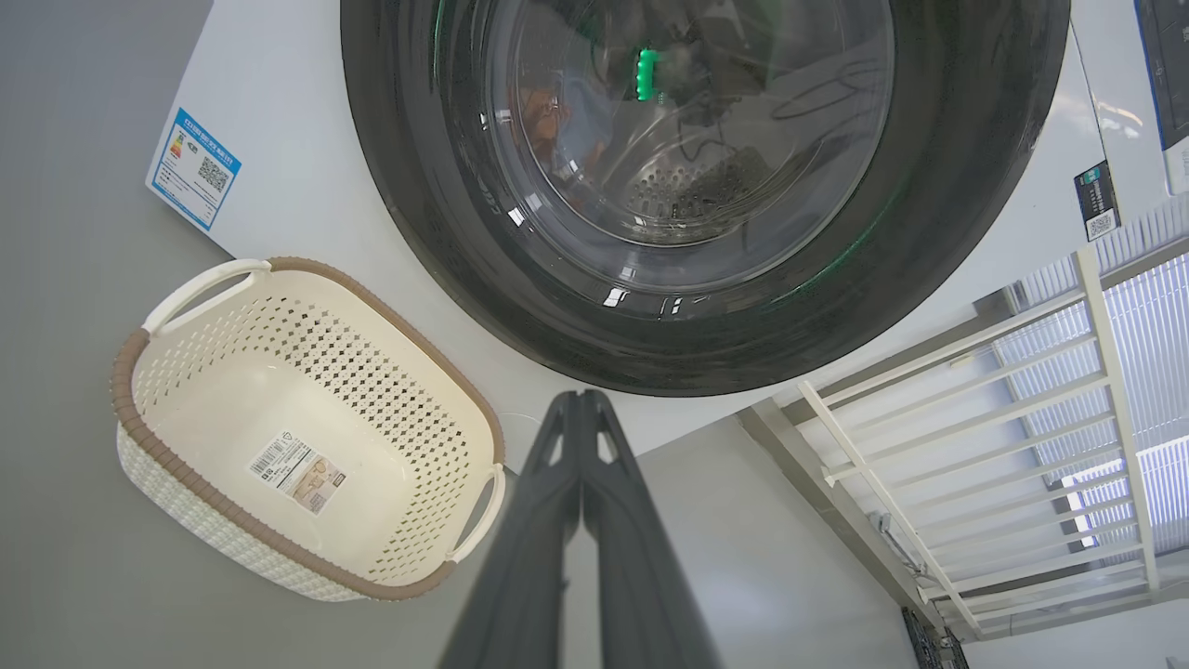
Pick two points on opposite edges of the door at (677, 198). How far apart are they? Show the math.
Actual size ≈ 44.4 cm
Endpoints: (383, 198), (1007, 198)
Size in the image = 1007 − 383 = 624 px
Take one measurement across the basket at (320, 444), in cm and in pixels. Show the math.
Actual size ≈ 28.6 cm
Endpoints: (154, 308), (459, 559)
Size in the image = √((459 − 154)² + (559 − 308)²) = 395 px
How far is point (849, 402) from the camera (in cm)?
136.5
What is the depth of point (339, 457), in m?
0.47
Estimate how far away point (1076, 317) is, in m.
1.11
